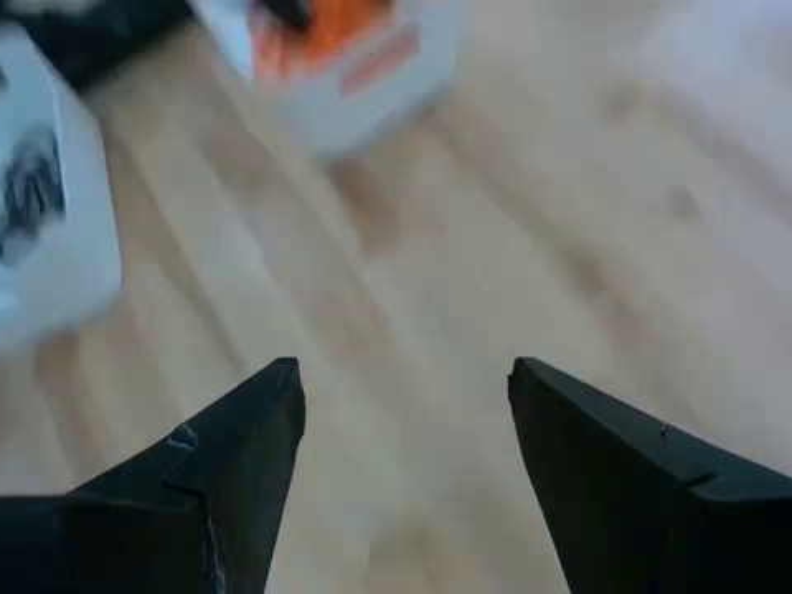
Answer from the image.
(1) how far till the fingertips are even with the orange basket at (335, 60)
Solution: Roughly 0.222 m.
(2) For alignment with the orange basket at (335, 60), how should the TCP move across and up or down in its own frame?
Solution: Move 0.028 m left and 0.073 m up.
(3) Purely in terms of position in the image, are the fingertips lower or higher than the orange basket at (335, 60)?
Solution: In the image, the fingertips appear lower than the orange basket at (335, 60).
